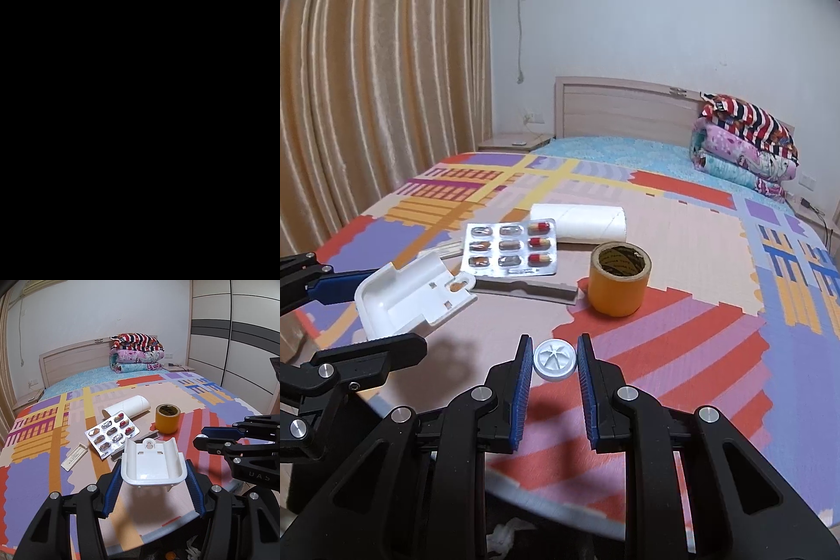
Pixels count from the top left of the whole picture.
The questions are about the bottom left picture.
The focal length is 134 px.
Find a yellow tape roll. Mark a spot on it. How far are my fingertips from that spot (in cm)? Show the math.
Where the fingertips would meet: pixel (153, 464), depth ≈ 13.1 cm
Yellow tape roll: pixel (168, 421), depth ≈ 24.5 cm
Forward = object depth - fingertip depth = 24.5 - 13.1 = 11.4 cm
Right of the fingertips ≈ 2.7 cm
Down from the fingertips ≈ -4.8 cm
Total distance = √(forward² + right² + down²) = √(11.4² + 2.7² + (-4.8)²) = 12.7 cm
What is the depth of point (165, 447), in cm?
14.6
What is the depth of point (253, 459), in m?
0.090
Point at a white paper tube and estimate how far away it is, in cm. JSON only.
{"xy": [127, 408], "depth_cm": 27.7}
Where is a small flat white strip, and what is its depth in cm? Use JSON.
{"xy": [74, 457], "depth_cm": 20.2}
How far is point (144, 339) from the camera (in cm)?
140.5
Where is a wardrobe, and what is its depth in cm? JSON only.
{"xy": [237, 334], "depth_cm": 118.6}
